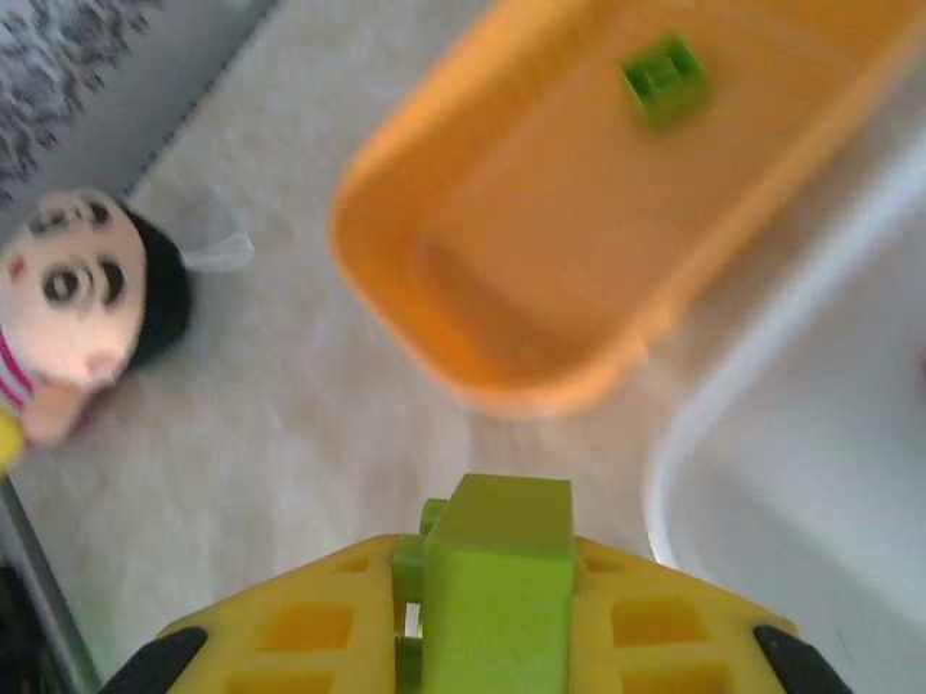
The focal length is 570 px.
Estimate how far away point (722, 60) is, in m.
0.28
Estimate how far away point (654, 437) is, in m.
0.25
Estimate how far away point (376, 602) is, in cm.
6.8
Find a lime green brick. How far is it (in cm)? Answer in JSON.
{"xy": [499, 545], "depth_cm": 6.5}
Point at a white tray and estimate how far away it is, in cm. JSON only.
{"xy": [786, 483], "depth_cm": 21.8}
